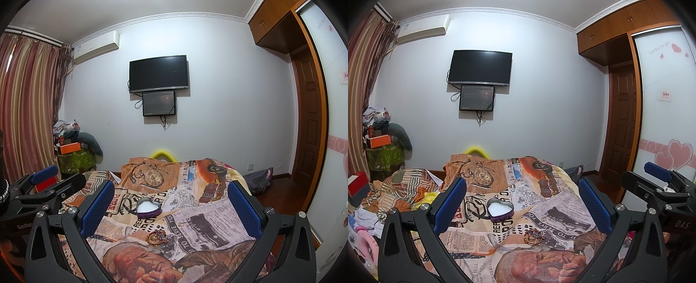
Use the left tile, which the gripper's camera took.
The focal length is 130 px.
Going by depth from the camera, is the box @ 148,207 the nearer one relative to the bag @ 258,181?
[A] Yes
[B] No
A
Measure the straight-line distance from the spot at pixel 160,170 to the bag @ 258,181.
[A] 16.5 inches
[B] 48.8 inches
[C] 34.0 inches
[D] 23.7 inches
B
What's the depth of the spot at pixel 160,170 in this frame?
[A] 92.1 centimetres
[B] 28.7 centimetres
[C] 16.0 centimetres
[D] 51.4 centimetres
A
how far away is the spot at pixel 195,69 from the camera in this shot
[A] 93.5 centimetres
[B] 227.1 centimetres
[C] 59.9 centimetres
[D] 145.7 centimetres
D
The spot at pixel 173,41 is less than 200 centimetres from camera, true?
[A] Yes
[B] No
A
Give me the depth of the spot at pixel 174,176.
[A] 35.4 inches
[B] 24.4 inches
A
